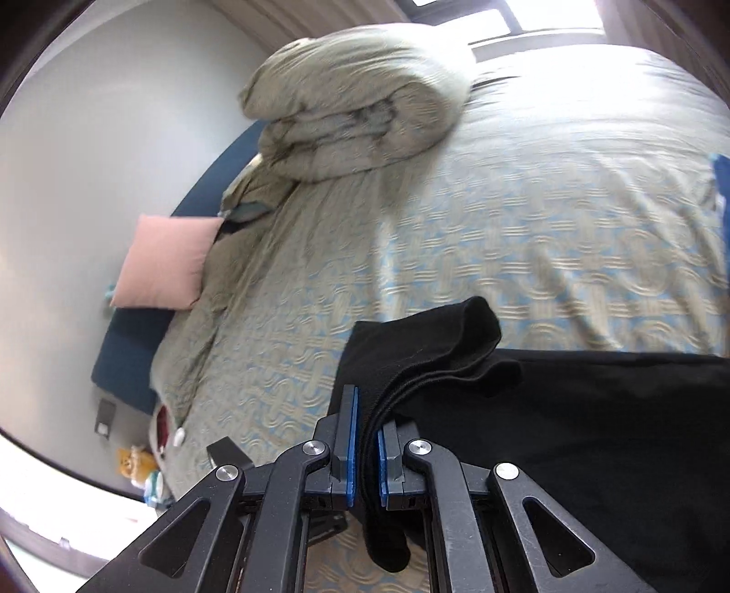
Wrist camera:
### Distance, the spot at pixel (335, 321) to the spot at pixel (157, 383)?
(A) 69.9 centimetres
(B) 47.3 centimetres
(A) 69.9 centimetres

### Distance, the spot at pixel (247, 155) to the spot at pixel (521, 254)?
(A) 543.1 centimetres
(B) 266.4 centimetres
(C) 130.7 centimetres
(C) 130.7 centimetres

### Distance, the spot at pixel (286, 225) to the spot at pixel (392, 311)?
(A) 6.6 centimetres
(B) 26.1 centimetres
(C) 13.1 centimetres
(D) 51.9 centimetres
(D) 51.9 centimetres

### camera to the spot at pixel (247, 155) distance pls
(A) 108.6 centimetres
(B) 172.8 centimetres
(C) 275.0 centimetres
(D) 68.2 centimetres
(A) 108.6 centimetres

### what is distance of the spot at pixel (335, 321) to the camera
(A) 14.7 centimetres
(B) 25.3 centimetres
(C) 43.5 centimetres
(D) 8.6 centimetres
(C) 43.5 centimetres

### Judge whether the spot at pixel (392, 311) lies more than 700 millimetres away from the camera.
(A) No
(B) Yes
(A) No

